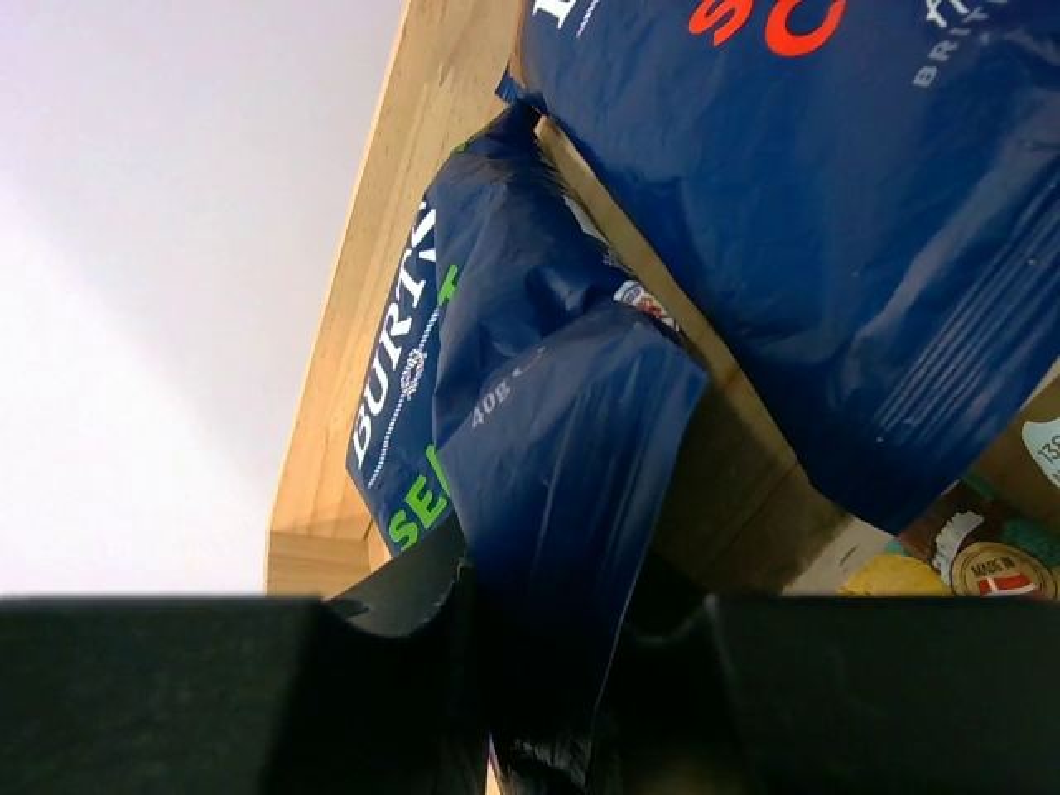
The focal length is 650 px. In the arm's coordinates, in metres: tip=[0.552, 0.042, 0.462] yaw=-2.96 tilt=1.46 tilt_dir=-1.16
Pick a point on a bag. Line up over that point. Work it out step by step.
Bag: pixel (837, 166)
Spot straight below the gripper: (993, 558)
Offset right in the picture ≈ 0.091 m, ignoring height (the point only appears left of the landing spot because of the viewpoint)
Offset up in the picture ≈ 0.018 m
Picture right, in the arm's axes = (cos(yaw), sin(yaw)) = (cos(-2.96), sin(-2.96)) = (-0.984, -0.181)
Picture up, in the arm's axes = (-sin(yaw), cos(yaw)) = (0.181, -0.984)
Move = offset right × picture right + offset up × picture up = 0.091 × (-0.984, -0.181) + 0.018 × (0.181, -0.984) = (-0.086, -0.034) m
Target = tip + move = (0.552, 0.042) + (-0.086, -0.034) = (0.466, 0.008) m
Distance to move = √((-0.086)² + (-0.034)²) = 0.092 m
Lined up already (within 0.02 m)? 0.092 ≥ 0.02, so no
